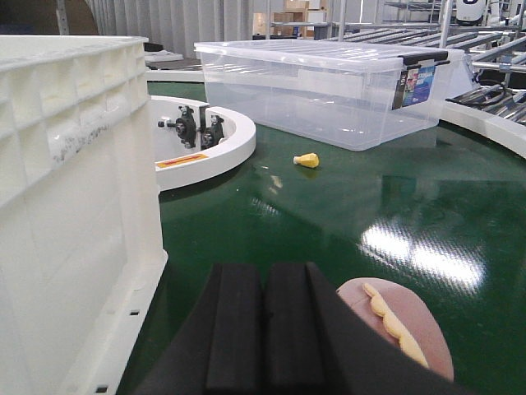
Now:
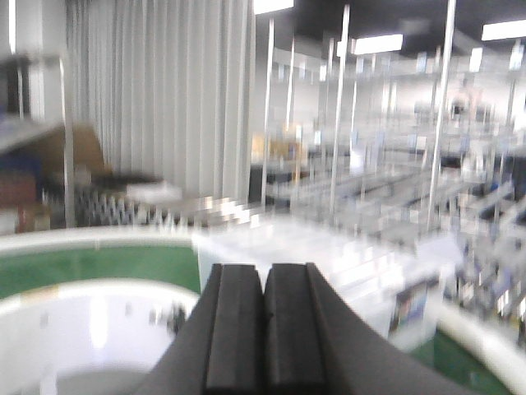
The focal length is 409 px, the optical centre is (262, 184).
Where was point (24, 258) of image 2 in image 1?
hidden
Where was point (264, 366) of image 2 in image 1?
on the gripper
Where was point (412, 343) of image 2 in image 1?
[415, 125]
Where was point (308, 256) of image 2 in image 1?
[314, 52]
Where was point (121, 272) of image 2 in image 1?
hidden
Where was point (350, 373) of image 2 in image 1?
on the gripper
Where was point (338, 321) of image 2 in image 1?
on the gripper
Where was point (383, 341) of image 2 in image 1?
on the gripper
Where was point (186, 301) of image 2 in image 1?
[191, 103]
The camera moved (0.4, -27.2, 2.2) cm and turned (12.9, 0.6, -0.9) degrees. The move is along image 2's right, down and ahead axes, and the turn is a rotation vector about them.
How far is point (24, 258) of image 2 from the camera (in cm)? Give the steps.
Same point in image 1: hidden, so can't triangulate
Depth by eye ≈ 138.4 cm
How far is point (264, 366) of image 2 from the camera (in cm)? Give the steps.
Same point in image 1: it moves with the camera, so can't triangulate
Depth by eye ≈ 7.9 cm
